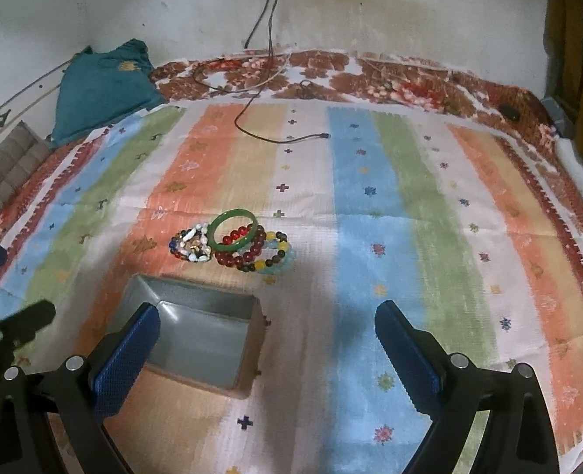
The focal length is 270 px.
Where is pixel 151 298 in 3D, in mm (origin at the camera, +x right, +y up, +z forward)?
(-160, -71, 274)

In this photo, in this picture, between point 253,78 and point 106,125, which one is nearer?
point 106,125

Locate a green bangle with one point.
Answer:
(235, 230)

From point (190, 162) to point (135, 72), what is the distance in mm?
607

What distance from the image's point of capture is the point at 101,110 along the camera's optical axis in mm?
621

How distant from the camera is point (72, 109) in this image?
1.967ft

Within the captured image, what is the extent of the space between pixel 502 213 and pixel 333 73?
65.0 cm

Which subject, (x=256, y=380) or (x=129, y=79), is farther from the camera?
(x=129, y=79)

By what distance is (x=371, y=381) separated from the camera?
24.0 centimetres

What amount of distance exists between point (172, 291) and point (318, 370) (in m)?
0.17

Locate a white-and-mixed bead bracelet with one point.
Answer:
(191, 248)

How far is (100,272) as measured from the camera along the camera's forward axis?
31.7cm

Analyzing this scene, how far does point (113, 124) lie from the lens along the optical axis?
0.62 metres

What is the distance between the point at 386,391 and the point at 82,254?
0.47 metres

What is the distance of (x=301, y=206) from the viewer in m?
0.40

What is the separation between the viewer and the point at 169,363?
0.815 feet

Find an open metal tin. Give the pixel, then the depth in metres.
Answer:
(194, 335), 0.268 metres

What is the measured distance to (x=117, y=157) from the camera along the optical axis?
0.52m

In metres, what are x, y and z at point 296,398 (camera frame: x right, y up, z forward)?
(0.007, -0.159, 0.231)

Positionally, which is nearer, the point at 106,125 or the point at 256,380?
the point at 256,380
